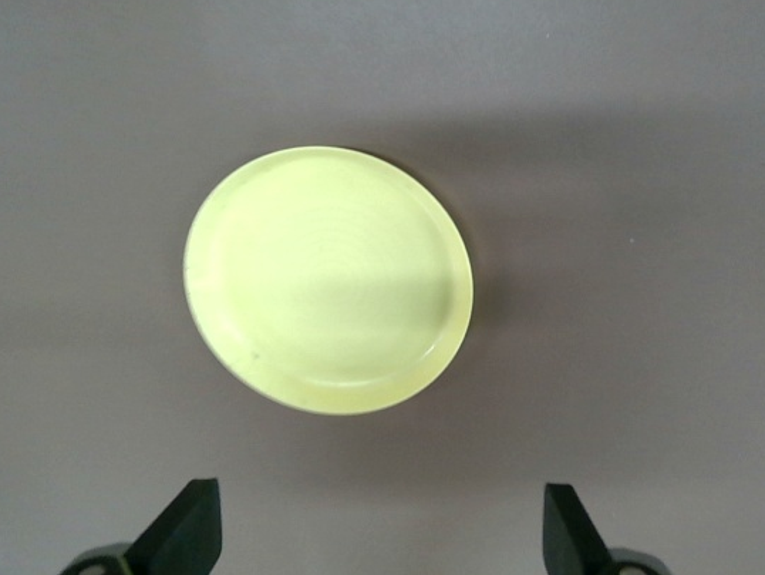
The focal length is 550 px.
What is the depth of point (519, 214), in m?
0.344
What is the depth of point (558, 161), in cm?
33.0
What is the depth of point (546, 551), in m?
0.144
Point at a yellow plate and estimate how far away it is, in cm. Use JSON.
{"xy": [329, 281], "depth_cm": 36.7}
